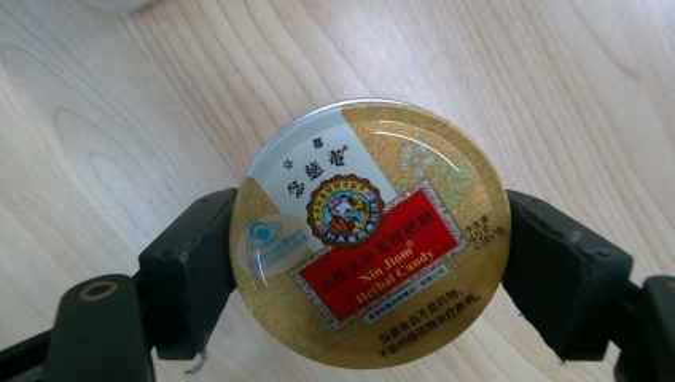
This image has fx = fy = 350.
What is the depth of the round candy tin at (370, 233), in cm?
8.2
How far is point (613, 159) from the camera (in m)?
0.166
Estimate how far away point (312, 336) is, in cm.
8.3
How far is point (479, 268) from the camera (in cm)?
8.2
